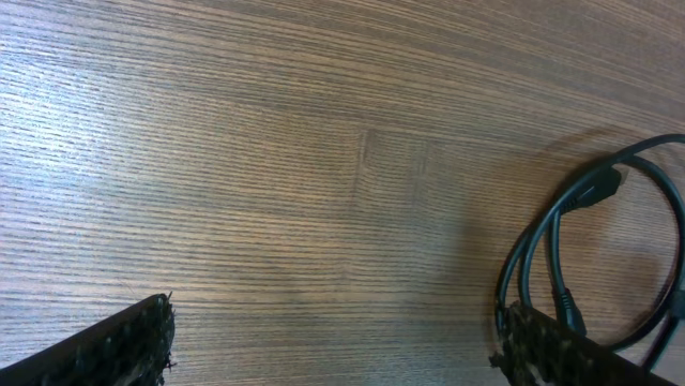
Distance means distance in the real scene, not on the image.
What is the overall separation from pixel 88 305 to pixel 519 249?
0.763ft

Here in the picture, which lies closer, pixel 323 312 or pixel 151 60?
pixel 151 60

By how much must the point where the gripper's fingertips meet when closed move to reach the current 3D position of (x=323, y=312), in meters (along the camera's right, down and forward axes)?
(-0.009, 0.029, 0.088)

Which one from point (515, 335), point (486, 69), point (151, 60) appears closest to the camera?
point (515, 335)

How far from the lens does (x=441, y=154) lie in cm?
19.8

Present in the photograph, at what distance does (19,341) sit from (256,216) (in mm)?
109

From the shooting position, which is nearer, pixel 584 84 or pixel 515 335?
pixel 515 335

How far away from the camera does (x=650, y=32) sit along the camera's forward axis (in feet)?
0.789

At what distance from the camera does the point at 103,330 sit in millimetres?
71

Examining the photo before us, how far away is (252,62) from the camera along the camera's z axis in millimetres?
165

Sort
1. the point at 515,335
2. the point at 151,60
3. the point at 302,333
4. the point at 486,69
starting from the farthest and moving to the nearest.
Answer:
1. the point at 486,69
2. the point at 302,333
3. the point at 151,60
4. the point at 515,335

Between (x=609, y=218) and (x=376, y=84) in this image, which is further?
(x=609, y=218)

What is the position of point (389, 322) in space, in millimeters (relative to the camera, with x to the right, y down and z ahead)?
(26, 72, 195)

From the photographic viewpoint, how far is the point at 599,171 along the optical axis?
0.723 feet

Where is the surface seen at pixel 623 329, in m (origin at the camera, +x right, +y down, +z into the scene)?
(0.206, 0.100, 0.253)

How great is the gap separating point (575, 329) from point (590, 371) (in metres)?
0.208

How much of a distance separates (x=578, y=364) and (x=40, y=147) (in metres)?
0.195

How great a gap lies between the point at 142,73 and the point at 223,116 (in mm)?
38

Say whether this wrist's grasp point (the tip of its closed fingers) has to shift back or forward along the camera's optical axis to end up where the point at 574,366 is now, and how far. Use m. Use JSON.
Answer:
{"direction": "back", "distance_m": 0.026}

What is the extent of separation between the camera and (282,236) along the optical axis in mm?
174

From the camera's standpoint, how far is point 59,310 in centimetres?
14.8

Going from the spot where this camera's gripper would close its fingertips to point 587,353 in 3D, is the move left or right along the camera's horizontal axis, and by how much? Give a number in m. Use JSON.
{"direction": "right", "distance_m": 0.048}

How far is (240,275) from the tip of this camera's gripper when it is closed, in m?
0.089

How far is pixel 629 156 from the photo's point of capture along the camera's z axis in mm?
236

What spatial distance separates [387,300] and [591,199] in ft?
0.500

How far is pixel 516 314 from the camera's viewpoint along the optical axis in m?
0.091

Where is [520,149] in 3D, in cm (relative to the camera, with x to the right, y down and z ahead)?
(11.0, -2.7, 21.4)
